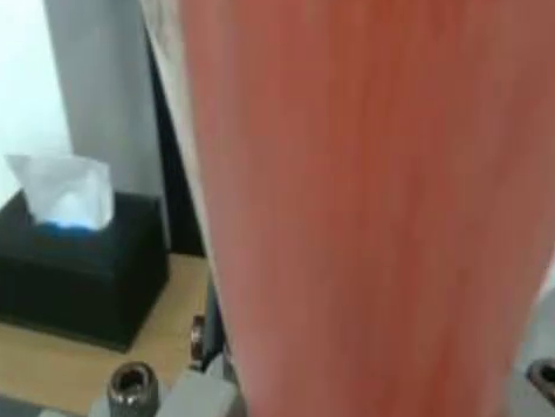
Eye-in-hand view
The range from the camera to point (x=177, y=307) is 72 cm.
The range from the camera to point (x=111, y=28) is 84 cm.
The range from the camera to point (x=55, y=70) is 73 cm.
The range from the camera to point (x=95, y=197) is 65 cm.
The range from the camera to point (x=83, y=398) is 61 cm.
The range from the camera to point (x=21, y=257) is 64 cm.
